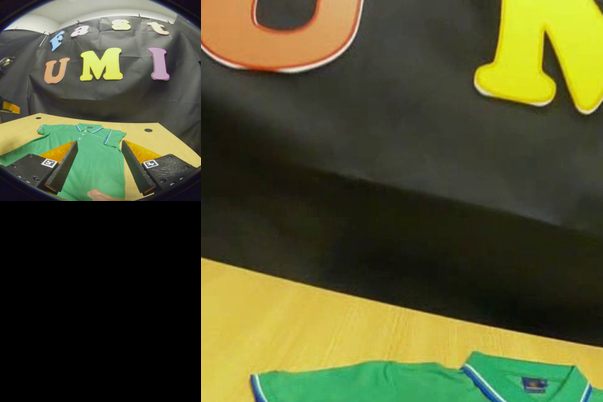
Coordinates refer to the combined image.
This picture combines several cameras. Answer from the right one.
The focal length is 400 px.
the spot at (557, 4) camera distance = 0.493 meters
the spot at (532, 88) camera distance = 0.524 meters
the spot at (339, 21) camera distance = 0.529 meters
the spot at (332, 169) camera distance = 0.558 meters
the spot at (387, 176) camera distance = 0.557 meters
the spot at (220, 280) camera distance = 0.494 meters
